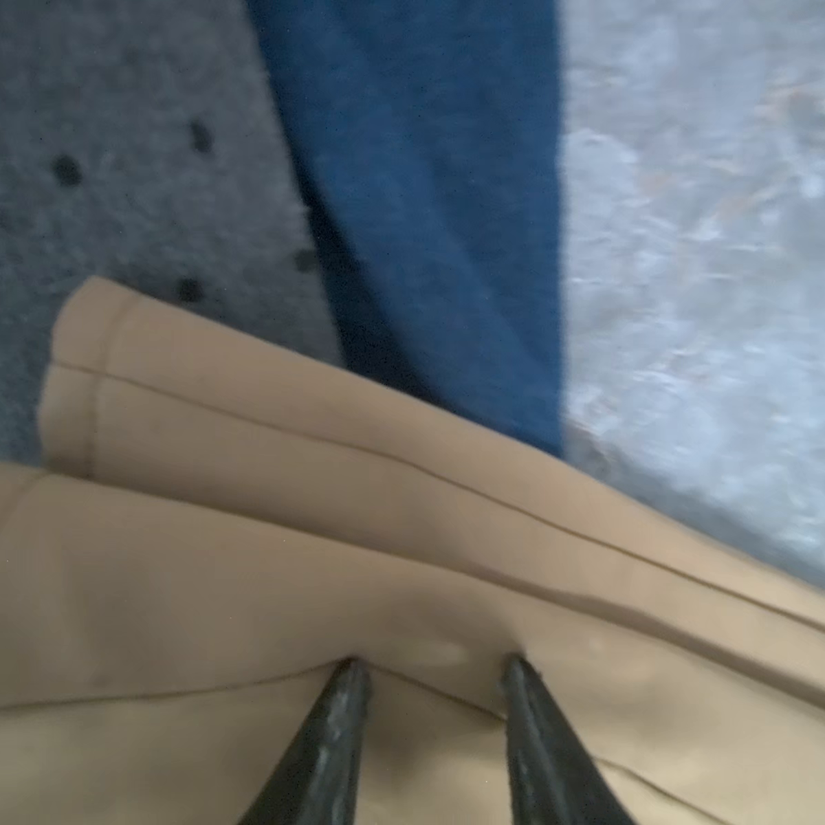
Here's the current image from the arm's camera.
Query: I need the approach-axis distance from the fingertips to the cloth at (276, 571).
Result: Approx. 0.4 in.
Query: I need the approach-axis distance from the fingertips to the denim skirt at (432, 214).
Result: Approx. 1.7 in.
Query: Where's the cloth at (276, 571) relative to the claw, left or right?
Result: Left.
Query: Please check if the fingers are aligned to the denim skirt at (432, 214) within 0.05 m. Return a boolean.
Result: False
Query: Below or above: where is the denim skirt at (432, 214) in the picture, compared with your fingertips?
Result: Above.
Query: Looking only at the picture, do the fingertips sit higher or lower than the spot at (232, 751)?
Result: Higher.
